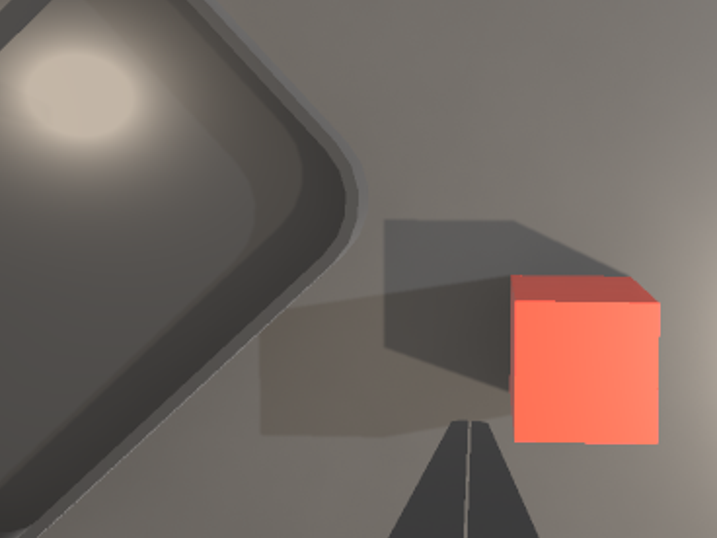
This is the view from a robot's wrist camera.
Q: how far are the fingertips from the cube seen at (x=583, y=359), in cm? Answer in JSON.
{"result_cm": 8.2}
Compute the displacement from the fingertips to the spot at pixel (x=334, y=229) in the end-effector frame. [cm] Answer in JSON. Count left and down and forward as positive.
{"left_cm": 4.8, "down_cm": -1.8, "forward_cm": 11.5}
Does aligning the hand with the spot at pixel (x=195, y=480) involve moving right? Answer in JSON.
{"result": false}
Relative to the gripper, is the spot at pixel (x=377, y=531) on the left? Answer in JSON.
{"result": true}
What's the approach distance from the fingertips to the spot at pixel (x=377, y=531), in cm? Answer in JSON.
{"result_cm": 11.3}
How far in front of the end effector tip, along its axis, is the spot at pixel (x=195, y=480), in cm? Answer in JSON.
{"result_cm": 11.4}
